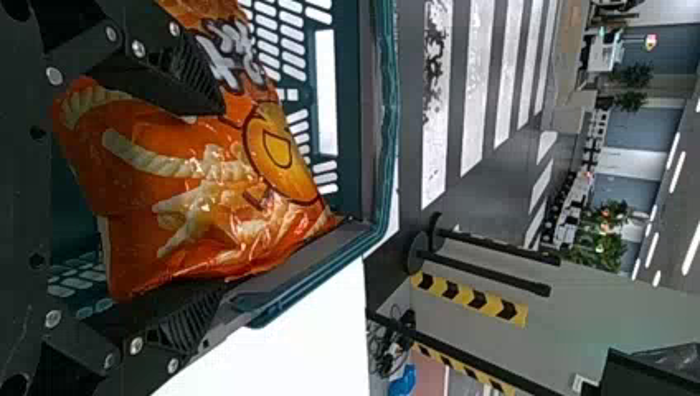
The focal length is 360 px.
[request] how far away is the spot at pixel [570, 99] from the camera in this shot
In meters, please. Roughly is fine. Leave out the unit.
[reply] 6.7
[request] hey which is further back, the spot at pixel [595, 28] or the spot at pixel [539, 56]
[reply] spot at pixel [595, 28]
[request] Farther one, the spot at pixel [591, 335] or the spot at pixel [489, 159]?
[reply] spot at pixel [489, 159]
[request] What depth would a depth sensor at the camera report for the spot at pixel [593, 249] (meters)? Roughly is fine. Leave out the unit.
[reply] 9.0
